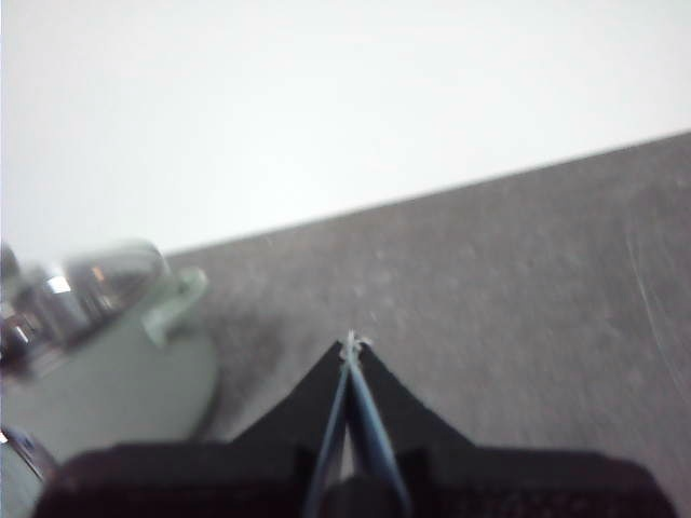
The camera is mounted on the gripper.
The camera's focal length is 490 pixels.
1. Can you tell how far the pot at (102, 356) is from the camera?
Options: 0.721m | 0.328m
0.328m
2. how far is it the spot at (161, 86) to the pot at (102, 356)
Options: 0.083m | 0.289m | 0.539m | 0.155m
0.539m
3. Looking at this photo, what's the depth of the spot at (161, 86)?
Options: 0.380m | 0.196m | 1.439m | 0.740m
0.740m
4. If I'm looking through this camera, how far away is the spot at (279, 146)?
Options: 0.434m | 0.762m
0.762m
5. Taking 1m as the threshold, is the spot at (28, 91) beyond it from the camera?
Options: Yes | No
No
